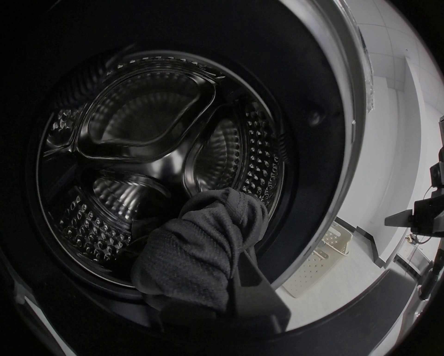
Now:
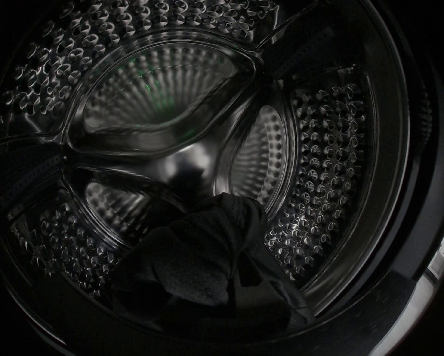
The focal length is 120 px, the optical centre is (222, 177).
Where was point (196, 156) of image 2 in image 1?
[173, 157]
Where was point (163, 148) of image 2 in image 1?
[151, 153]
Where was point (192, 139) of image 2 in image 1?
[171, 148]
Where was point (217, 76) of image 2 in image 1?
[186, 97]
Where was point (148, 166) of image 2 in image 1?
[142, 164]
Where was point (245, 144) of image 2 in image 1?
[207, 146]
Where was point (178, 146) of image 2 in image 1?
[162, 153]
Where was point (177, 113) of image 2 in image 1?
[159, 130]
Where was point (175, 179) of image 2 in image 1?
[159, 174]
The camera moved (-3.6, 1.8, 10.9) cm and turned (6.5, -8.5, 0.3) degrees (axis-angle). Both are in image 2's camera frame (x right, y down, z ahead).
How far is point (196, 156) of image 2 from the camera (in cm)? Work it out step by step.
In image 1: (173, 157)
Lens distortion: small
Without the rotation = (173, 157) rotated by (-6.5, 8.5, -0.3) degrees = (193, 172)
Shift in y = 172 - 156 = 16 px
Pixels from centre = 172 - 177 = -5 px
Depth = (focal length * move down - pixels from centre * move ahead) / shift = (120 * 1.8 - (-5) * 10.9) / 16 = (216 - (-54.5)) / 16 = 270.5 / 16 = 16.9 cm
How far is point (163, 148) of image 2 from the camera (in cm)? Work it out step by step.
In image 1: (151, 153)
Lens distortion: too large to triangulate
Depth by eye: about 15.9 cm
